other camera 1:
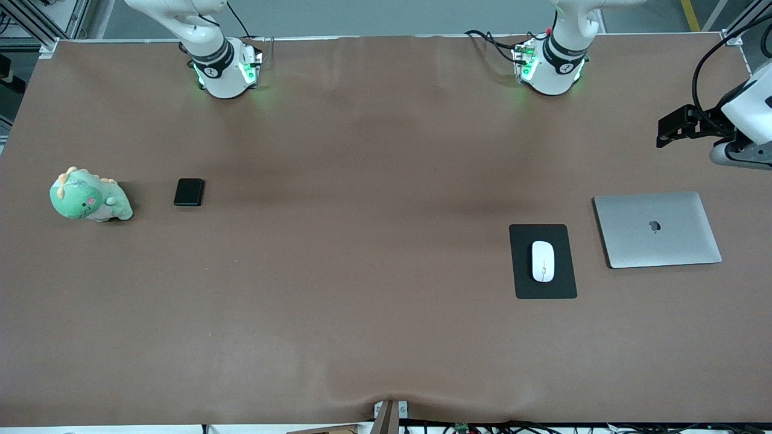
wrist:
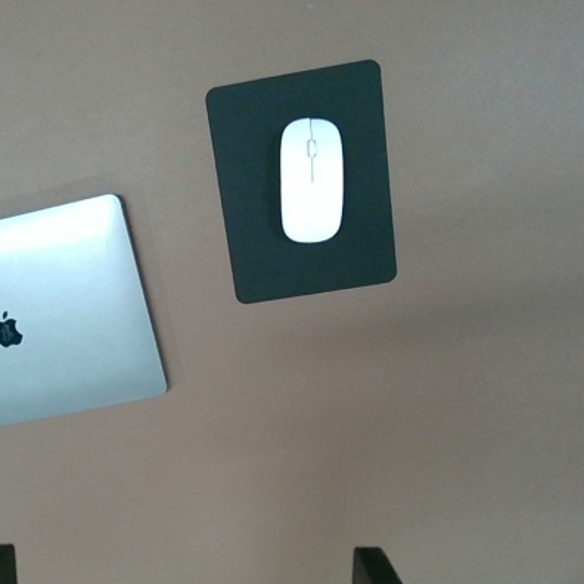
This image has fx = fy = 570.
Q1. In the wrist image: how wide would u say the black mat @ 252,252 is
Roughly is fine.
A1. About 17cm.

